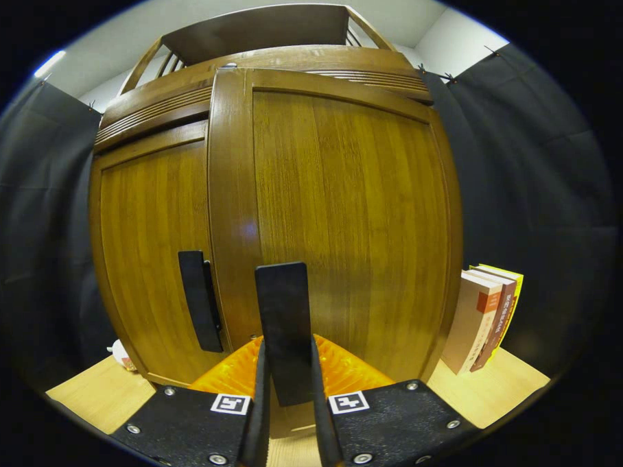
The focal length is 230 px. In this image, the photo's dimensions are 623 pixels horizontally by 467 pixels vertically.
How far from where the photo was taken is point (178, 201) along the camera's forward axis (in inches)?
9.48

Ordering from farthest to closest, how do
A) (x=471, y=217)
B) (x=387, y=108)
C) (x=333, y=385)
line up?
(x=471, y=217) > (x=387, y=108) > (x=333, y=385)

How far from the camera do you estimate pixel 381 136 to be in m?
0.200

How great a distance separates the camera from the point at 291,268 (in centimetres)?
13.2

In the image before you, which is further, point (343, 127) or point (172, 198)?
point (172, 198)

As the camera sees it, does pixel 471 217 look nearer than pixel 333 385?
No

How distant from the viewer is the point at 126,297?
24.8 centimetres

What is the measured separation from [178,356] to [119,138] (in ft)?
1.392

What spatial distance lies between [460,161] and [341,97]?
948 mm

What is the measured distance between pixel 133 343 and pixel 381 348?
421mm

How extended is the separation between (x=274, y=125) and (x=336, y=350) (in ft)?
0.636

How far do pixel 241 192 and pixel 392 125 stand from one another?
0.182 metres

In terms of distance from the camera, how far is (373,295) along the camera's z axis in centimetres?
21.2

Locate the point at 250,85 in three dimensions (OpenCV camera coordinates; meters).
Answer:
(-0.050, -0.150, 0.147)

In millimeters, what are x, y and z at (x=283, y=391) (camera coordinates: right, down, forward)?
(-16, 127, 116)

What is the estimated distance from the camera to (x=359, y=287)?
0.205 meters

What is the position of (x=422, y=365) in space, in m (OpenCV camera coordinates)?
(0.186, 0.235, 0.257)

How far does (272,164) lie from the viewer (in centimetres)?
16.4

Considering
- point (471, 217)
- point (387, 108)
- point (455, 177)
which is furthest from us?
point (471, 217)

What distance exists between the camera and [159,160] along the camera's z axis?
0.236 m

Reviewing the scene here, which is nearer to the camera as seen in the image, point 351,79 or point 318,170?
point 318,170

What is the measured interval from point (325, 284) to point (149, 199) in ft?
0.866

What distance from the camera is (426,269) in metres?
0.232
